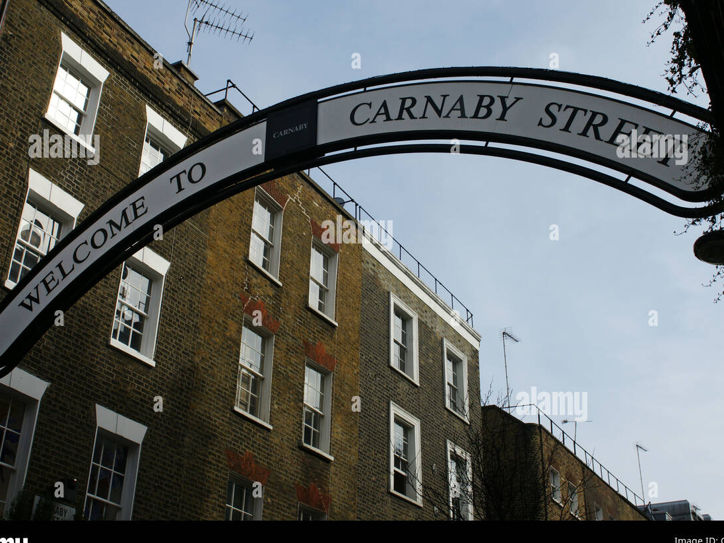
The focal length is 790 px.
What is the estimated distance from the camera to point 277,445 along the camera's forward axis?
18199mm

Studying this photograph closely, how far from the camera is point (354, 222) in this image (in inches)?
953

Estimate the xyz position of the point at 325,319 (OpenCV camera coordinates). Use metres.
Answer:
(-0.98, 1.29, 21.21)

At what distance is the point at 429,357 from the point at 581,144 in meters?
19.4

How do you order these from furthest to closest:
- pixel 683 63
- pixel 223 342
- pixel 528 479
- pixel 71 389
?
1. pixel 528 479
2. pixel 223 342
3. pixel 71 389
4. pixel 683 63

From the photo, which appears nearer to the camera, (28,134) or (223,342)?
(28,134)

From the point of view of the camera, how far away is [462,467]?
2337 centimetres

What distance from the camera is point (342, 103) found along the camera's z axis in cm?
841

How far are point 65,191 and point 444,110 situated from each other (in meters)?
9.09

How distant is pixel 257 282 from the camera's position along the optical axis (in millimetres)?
19004

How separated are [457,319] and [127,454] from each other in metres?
16.2

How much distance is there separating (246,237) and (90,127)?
4815 millimetres

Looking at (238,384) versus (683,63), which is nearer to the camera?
(683,63)

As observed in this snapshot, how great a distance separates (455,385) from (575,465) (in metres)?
9.01

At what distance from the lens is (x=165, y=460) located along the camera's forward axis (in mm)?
15074

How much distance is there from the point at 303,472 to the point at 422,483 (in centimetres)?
458

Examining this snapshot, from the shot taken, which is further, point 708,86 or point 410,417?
point 410,417

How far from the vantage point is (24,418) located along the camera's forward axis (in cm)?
1275

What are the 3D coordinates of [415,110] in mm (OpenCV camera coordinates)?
(537, -1621, 7926)

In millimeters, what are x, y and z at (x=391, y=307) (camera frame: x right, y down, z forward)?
(910, 1139, 24784)

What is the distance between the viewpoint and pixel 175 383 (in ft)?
51.7

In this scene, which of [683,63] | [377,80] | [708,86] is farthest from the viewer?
[377,80]

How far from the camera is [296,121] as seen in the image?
866 centimetres
